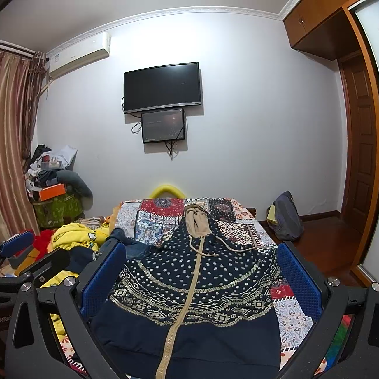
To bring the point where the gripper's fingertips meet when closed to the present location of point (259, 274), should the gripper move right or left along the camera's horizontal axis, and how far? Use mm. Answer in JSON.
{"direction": "right", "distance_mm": 186}

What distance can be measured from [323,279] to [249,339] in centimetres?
26.0

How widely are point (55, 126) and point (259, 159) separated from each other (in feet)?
7.135

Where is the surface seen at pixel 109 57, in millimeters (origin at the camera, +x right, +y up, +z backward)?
(-821, 1327, -1312)

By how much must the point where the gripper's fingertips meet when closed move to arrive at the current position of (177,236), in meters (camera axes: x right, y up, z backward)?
(-0.058, -0.146, -0.558)

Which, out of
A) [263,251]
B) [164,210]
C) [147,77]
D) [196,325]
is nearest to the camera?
[196,325]

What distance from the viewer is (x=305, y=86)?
1.360m

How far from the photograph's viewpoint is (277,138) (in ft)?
4.979

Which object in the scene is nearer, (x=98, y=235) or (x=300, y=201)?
(x=98, y=235)

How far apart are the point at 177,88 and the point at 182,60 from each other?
323mm

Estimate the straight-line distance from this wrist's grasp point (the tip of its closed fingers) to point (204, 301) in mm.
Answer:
326

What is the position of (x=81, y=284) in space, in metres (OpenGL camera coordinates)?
(-0.057, -0.049, -0.071)

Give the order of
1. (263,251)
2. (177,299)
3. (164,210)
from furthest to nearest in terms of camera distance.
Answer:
1. (164,210)
2. (263,251)
3. (177,299)

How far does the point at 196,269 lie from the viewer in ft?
1.612

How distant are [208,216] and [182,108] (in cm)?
101.8

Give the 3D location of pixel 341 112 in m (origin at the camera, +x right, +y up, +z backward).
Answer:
(1.773, 0.929, -1.399)

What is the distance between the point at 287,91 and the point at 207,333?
1.928 meters

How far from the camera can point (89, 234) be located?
640 millimetres

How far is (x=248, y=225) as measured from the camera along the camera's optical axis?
0.819m

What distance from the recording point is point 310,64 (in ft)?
4.197

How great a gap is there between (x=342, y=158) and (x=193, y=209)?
6.495ft

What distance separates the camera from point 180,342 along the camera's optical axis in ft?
0.718

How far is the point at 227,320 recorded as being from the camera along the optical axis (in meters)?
0.288

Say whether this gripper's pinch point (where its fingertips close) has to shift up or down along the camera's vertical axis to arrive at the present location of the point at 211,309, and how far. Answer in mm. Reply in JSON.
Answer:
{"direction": "down", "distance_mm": 229}

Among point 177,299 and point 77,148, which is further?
point 77,148

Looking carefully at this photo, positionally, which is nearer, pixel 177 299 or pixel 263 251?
pixel 177 299

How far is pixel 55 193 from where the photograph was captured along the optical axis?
4.115 feet
